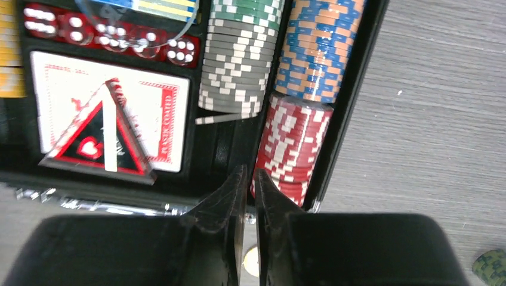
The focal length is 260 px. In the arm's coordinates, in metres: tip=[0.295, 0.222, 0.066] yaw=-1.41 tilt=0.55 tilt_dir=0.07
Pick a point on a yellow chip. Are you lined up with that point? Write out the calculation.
Yellow chip: pixel (15, 74)
Where the gripper would land: (247, 150)
Gap right in the image ≈ -0.134 m
Gap up in the image ≈ 0.054 m
Image right, in the arm's axes = (cos(yaw), sin(yaw)) = (cos(-1.41), sin(-1.41)) = (0.160, -0.987)
Image up, in the arm's axes = (-sin(yaw), cos(yaw)) = (0.987, 0.160)
Move = gap right * image right + gap up * image up = -0.134 * (0.160, -0.987) + 0.054 * (0.987, 0.160) = (0.032, 0.141) m
Target = tip + move = (0.295, 0.222) + (0.032, 0.141) = (0.327, 0.363) m
Length of the move = sqrt(0.032^2 + 0.141^2) = 0.145 m
Lined up (within 0.02 m)? 0.145 >= 0.02, so no
